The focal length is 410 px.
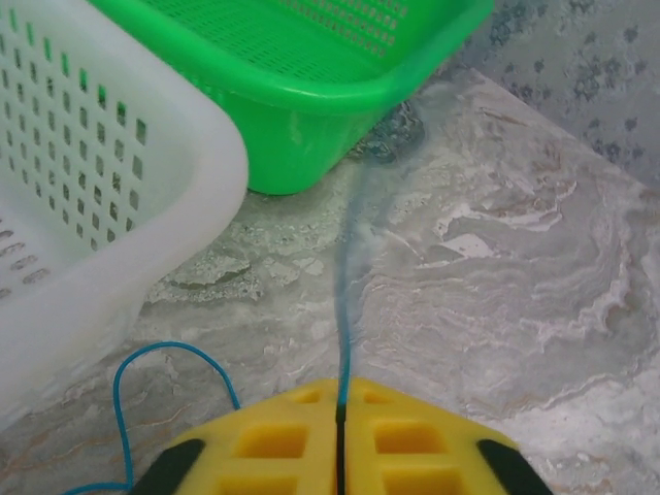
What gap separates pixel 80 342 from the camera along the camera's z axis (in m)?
0.074

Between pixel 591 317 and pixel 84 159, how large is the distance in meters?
0.288

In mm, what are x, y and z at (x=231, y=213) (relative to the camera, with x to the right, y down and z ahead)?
(-26, -8, 100)

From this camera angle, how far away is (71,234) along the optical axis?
177 millimetres

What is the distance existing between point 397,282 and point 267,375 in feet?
0.302

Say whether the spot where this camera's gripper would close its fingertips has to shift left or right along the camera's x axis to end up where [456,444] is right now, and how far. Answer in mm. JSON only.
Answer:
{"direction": "right", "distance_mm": 17}

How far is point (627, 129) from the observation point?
0.425m

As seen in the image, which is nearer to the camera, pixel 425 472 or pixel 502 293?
pixel 425 472

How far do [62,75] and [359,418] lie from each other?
14.8cm

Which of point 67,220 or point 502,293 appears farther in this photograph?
point 502,293

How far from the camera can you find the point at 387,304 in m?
0.222

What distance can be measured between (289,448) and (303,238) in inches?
6.63

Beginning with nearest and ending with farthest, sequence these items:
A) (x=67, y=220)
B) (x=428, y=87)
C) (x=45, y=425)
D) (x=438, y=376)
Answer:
(x=45, y=425) < (x=67, y=220) < (x=438, y=376) < (x=428, y=87)

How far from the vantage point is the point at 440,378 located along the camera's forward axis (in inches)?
7.97

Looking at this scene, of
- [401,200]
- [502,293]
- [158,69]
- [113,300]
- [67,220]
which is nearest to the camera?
[113,300]

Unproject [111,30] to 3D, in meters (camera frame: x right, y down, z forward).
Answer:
(-0.072, -0.070, 0.129)

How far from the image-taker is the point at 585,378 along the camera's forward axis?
0.224 m

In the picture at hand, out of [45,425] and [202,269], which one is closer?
[45,425]

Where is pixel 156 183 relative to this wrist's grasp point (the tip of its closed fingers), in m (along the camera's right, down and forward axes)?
(-0.058, -0.055, 0.034)

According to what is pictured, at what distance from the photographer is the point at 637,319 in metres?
0.264

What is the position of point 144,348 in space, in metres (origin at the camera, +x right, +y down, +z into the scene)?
(-0.083, 0.044, 0.176)

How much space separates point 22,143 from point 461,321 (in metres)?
0.230

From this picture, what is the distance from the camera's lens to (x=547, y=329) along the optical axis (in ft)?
0.785

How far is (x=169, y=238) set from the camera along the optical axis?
3.55 inches

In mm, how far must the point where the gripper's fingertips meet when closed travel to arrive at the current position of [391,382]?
110

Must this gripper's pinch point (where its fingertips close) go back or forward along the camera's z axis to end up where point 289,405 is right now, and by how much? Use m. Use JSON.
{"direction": "back", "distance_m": 0.017}

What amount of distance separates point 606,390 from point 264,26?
380mm
